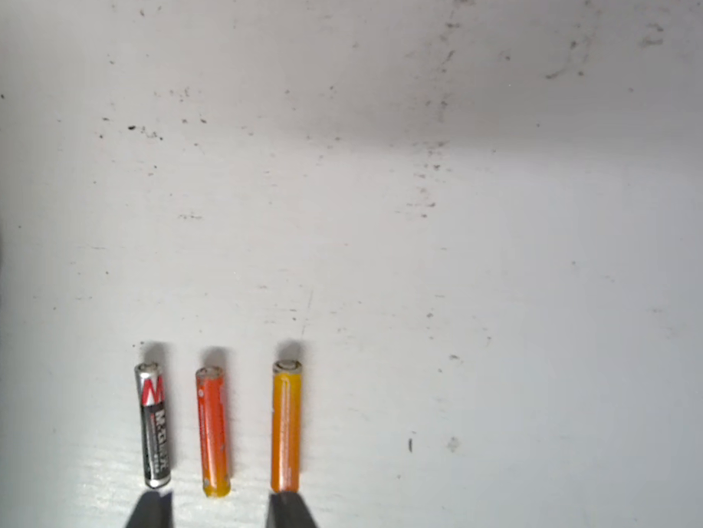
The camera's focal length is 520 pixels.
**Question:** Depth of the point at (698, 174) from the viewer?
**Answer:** About 19.4 cm.

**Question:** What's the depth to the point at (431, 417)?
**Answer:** About 19.7 cm.

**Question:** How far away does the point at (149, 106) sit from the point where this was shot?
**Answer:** About 16.8 cm.

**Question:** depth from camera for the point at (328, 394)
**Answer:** About 19.2 cm.

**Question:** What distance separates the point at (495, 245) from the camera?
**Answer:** About 19.0 cm.

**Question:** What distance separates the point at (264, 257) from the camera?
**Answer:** About 18.2 cm.

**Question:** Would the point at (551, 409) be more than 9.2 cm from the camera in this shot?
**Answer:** Yes.

